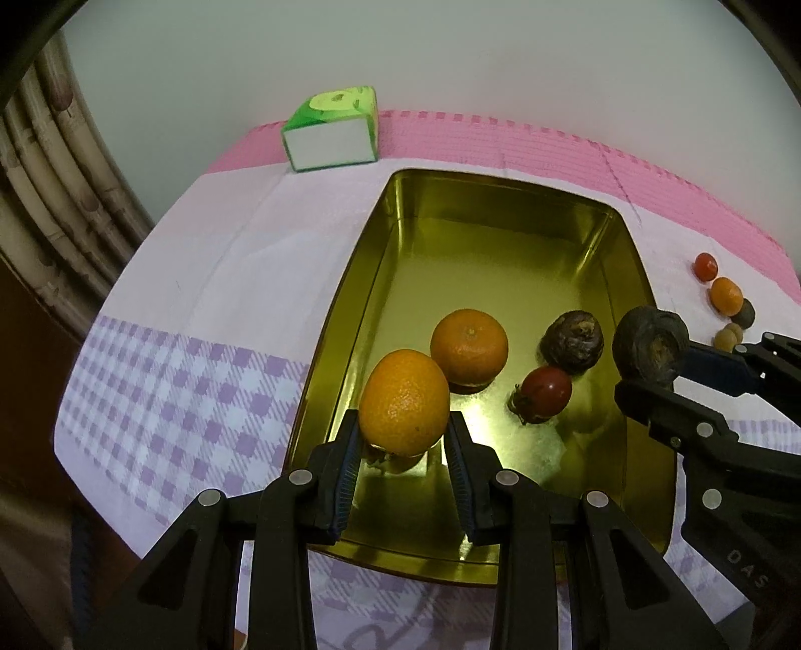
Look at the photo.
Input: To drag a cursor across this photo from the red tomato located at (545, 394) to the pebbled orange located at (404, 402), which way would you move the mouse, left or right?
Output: left
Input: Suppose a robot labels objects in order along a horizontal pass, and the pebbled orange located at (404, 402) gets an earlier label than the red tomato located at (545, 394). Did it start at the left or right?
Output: left
